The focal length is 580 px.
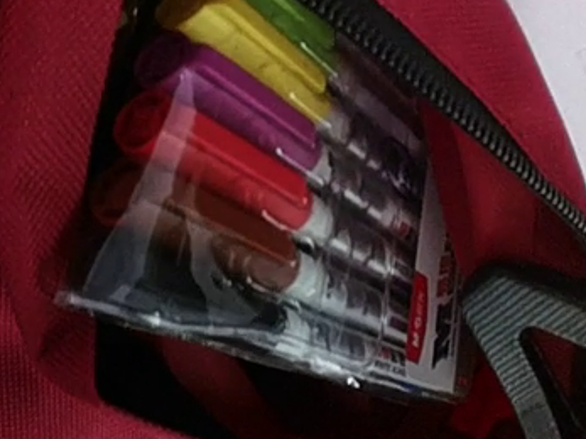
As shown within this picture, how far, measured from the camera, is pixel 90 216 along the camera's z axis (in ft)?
0.271

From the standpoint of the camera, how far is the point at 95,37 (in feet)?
0.248

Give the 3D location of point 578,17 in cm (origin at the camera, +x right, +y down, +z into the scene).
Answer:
(34.9, -23.9, 61.0)

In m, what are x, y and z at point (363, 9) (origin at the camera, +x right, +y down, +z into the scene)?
(0.010, -0.029, 0.077)

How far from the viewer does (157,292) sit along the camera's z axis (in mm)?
81

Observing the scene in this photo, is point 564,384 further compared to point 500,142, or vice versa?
point 564,384

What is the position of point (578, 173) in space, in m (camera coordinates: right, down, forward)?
(0.052, -0.008, 0.095)

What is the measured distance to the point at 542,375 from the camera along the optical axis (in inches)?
4.62

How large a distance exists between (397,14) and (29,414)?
0.104 meters

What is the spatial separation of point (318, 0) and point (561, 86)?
66.3 cm

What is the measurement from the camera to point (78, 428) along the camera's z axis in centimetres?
11.5

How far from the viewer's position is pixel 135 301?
0.079 m

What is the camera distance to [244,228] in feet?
0.301

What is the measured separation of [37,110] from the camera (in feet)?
0.246

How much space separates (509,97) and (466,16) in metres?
0.015

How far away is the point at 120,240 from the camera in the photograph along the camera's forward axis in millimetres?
80

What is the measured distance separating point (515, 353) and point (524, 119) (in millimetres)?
51

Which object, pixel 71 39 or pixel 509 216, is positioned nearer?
pixel 71 39

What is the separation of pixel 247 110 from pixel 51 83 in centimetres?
3.1

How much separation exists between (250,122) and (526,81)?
0.159 feet

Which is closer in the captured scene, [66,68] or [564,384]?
[66,68]
